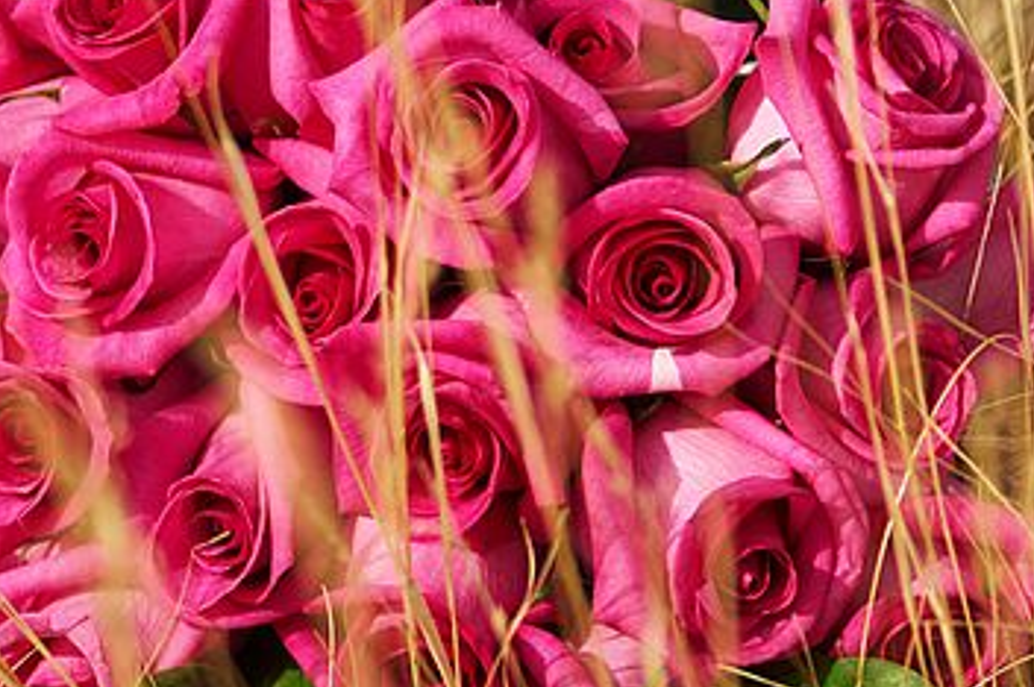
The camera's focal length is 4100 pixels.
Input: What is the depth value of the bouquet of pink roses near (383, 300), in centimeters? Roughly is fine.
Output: 74 centimeters.
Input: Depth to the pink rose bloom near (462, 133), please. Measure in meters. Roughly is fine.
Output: 0.74 meters.
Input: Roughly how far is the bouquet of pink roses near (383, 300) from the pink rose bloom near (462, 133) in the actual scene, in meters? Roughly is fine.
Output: 0.03 meters.
